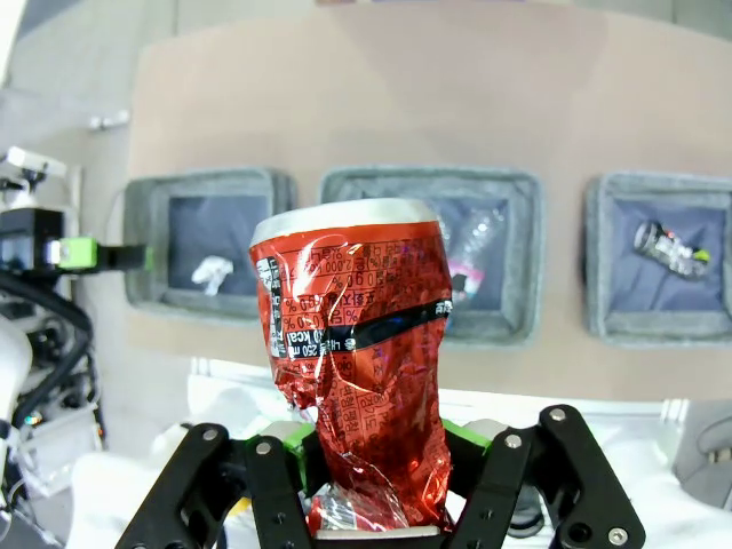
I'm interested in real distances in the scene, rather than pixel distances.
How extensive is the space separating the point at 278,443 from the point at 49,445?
2459mm

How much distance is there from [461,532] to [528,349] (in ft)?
1.76

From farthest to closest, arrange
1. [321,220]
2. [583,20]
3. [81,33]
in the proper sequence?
[81,33], [583,20], [321,220]

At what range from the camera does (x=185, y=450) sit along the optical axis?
10.1 cm

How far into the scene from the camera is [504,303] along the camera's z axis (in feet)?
1.82

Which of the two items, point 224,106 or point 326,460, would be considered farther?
point 224,106

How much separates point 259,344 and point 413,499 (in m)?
0.59

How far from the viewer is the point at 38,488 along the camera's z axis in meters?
1.63

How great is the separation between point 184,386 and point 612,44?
6.457 feet

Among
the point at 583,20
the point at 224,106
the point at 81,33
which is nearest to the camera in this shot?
the point at 583,20

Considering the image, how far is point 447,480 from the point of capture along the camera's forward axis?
0.354 ft

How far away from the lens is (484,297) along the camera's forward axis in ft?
1.86

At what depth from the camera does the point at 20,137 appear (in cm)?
198.9

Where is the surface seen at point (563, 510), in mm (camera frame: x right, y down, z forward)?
(52, 59, 89)

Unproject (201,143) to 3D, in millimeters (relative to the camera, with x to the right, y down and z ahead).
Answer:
(-278, -242, 650)

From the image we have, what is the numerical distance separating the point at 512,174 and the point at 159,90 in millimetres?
639

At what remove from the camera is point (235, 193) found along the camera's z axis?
2.092 ft

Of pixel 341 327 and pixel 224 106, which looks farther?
pixel 224 106

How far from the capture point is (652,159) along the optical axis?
1.596ft

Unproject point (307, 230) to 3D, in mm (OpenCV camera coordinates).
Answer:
(-13, -13, 94)

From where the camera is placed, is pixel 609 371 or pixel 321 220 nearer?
pixel 321 220

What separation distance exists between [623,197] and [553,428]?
0.52 meters

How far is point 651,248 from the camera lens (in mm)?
463
